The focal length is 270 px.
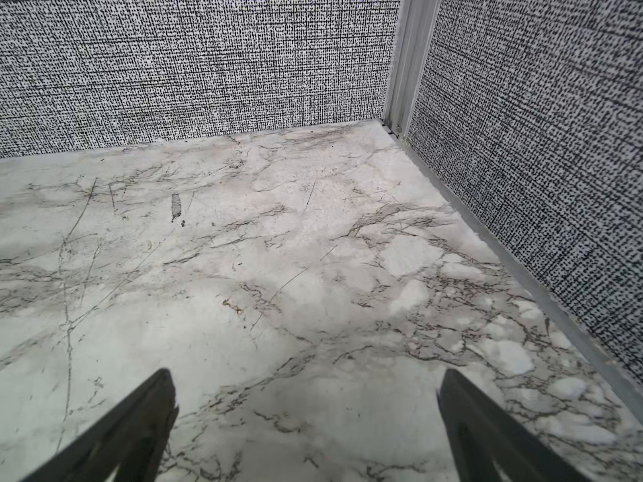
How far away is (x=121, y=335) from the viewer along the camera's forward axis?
0.619ft

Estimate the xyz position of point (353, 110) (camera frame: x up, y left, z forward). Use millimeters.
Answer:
(210, -54, 460)

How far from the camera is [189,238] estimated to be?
252 millimetres

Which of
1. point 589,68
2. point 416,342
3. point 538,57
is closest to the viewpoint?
point 416,342

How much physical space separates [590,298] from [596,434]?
132mm

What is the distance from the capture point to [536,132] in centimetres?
26.9

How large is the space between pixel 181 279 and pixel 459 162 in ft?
1.183

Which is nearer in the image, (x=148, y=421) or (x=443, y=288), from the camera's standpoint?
(x=148, y=421)

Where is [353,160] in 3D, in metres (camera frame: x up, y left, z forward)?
(0.099, -0.041, 0.348)

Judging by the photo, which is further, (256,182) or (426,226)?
(256,182)

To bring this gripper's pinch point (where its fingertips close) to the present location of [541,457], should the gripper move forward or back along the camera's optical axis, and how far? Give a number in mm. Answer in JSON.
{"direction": "back", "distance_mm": 34}

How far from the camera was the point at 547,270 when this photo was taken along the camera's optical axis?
28.3 centimetres

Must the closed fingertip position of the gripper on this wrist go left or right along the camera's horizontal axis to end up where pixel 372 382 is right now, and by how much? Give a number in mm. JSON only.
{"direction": "right", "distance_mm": 38}

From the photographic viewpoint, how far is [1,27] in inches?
11.43

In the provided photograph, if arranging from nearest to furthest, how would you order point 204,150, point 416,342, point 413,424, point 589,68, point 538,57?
1. point 413,424
2. point 416,342
3. point 589,68
4. point 538,57
5. point 204,150

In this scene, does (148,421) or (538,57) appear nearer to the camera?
(148,421)

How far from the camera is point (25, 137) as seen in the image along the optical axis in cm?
35.9

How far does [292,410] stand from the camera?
164 mm

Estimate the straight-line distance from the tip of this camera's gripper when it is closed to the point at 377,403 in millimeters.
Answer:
94

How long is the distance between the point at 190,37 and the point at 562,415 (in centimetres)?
50.2

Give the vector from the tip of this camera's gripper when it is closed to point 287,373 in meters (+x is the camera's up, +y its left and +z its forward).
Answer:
(-0.033, 0.016, 0.081)

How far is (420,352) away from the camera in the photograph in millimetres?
190

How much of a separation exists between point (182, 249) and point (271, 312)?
0.106 m

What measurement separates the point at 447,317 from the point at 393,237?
0.081 m

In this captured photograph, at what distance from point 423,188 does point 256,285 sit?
0.700ft

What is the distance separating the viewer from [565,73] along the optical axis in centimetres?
23.7

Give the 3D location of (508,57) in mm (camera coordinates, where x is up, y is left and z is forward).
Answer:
(177, -192, 281)
